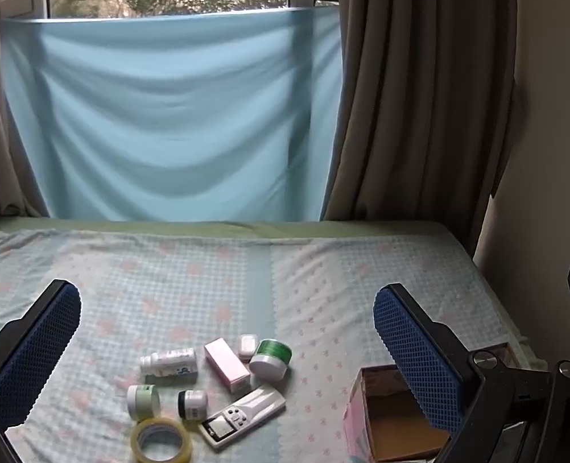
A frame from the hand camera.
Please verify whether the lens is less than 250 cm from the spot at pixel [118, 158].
yes
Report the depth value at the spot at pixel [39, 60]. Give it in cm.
88.4 cm
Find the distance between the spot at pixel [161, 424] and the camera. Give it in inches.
19.7 in
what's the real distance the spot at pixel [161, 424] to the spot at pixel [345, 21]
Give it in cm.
104.0 cm
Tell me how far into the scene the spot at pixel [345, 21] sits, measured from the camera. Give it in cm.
84.5 cm
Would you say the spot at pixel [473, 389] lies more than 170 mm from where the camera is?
no
